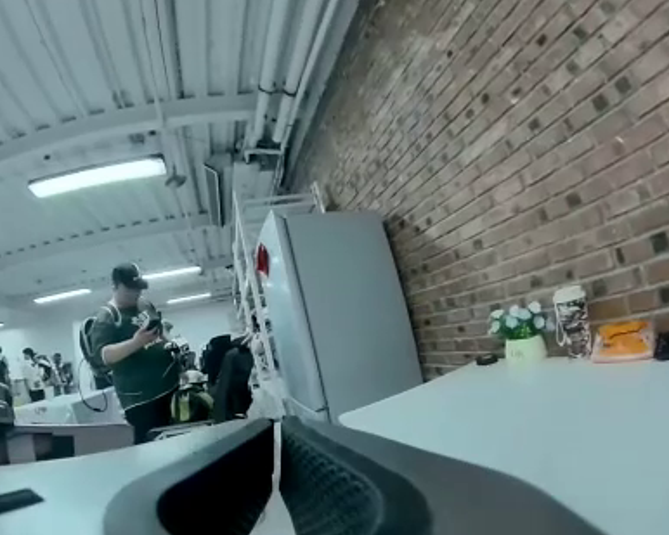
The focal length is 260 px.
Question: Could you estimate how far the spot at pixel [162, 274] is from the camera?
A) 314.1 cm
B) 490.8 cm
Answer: A) 314.1 cm

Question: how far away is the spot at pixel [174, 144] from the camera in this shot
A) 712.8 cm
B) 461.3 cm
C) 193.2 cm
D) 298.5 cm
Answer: C) 193.2 cm

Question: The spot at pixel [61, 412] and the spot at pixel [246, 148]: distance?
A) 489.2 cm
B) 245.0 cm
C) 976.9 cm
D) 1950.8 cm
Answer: B) 245.0 cm

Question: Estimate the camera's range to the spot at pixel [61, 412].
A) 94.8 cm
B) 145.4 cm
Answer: A) 94.8 cm

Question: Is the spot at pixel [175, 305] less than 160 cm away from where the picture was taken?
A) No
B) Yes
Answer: A) No

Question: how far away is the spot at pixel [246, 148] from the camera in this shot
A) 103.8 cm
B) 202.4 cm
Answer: B) 202.4 cm

